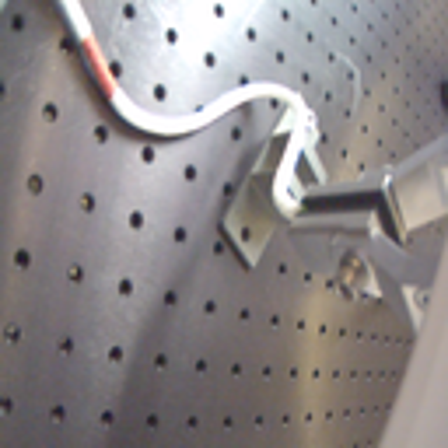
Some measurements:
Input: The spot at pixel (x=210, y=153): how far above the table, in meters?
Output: 0.000
